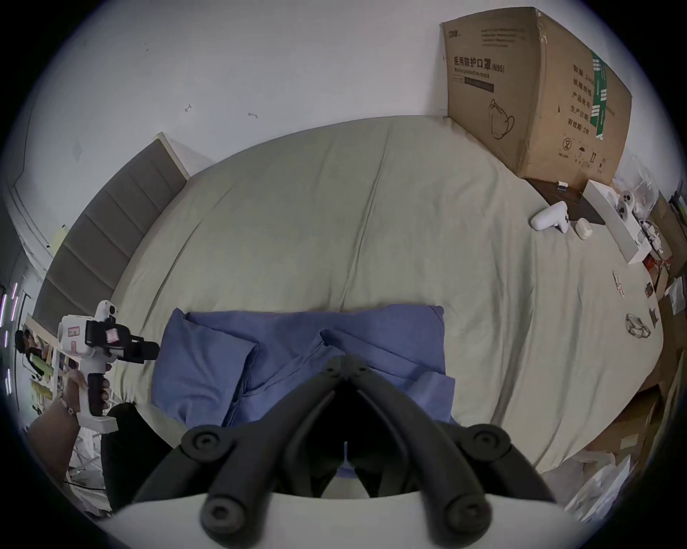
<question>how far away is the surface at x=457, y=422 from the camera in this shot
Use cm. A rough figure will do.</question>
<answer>16cm</answer>
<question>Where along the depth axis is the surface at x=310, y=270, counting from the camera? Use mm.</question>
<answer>317mm</answer>
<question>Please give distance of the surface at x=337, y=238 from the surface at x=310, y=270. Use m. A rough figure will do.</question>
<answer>0.07m</answer>
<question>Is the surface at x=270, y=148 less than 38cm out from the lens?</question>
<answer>no</answer>
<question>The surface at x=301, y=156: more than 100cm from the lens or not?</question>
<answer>no</answer>
